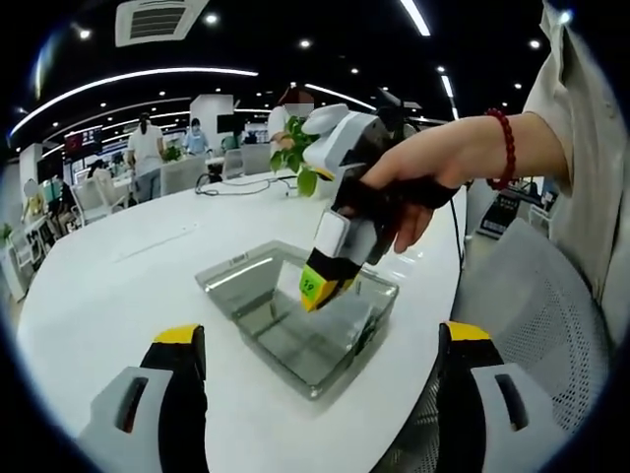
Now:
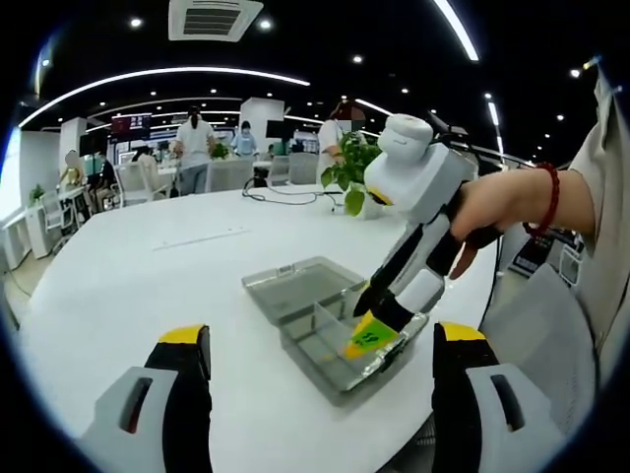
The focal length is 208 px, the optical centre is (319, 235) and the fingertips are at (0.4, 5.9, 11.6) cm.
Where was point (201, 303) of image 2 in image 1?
[161, 307]
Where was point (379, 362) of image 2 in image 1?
[350, 344]
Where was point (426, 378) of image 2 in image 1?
[408, 355]
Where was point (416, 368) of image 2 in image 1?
[394, 344]
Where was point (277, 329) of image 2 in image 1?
[235, 325]
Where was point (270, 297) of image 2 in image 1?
[225, 290]
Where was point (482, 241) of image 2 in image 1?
[432, 200]
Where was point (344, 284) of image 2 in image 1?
[300, 265]
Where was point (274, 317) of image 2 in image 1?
[230, 312]
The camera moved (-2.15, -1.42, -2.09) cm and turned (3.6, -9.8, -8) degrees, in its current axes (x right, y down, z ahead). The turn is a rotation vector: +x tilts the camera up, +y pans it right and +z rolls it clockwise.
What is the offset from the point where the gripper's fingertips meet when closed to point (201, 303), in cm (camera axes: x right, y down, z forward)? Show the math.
Same point in image 1: (161, 307)
Lens distortion: too large to triangulate
Estimated depth ≈ 27.9 cm
Right of the camera ≈ -18.8 cm
Down from the camera ≈ 10.6 cm
From the fingertips = (right, down, depth) - fingertips = (-18.8, 10.6, 27.9) - (0.4, 5.9, 11.6) = (-19.2, 4.7, 16.3) cm
Between the fingers? no
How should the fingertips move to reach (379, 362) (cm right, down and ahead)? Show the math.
Same point in image 1: (350, 344)
Lens distortion: too large to triangulate
Estimated depth ≈ 17.4 cm
Right of the camera ≈ 5.9 cm
Down from the camera ≈ 12.6 cm
From the fingertips = (right, down, depth) - fingertips = (5.9, 12.6, 17.4) - (0.4, 5.9, 11.6) = (5.5, 6.7, 5.8) cm
Between the fingers? no
